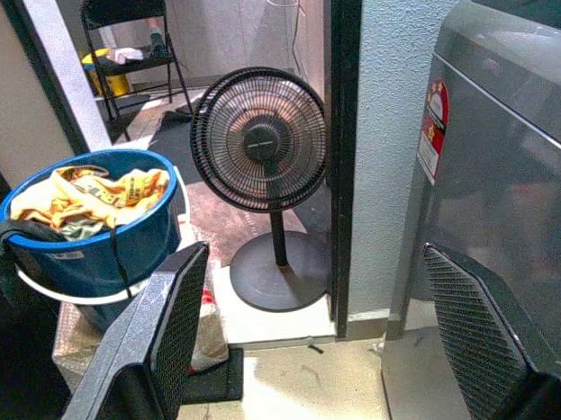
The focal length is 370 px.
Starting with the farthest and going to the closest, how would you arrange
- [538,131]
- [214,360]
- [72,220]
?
[214,360] > [72,220] > [538,131]

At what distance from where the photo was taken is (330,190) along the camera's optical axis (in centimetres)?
69.3

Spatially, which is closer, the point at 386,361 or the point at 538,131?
the point at 538,131

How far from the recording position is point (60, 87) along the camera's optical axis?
52.58 inches

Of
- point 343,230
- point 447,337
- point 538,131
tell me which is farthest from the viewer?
point 343,230

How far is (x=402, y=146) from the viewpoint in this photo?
0.62m

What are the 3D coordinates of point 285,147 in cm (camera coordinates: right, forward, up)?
(1.0, 80.8, 13.7)

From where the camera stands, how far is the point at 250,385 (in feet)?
2.85

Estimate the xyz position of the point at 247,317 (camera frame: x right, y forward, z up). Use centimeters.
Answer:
(-8.8, 96.9, -28.6)

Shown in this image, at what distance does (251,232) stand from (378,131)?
0.74m

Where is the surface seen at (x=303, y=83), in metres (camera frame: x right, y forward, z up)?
(0.049, 0.766, 0.267)

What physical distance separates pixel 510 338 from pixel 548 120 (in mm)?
229

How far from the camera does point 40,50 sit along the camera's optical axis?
1.25 meters

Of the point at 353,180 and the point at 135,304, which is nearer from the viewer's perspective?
the point at 135,304

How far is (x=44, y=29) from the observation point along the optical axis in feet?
4.20

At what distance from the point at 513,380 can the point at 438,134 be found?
0.39 meters

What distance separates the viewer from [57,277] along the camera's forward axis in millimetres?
566

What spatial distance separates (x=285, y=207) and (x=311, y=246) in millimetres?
322

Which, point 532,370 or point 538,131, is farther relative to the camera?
point 538,131

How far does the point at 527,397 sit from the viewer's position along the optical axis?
70 mm

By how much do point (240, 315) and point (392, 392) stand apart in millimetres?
419

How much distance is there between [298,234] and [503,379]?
1.11 m

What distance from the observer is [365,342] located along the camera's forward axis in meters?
0.93
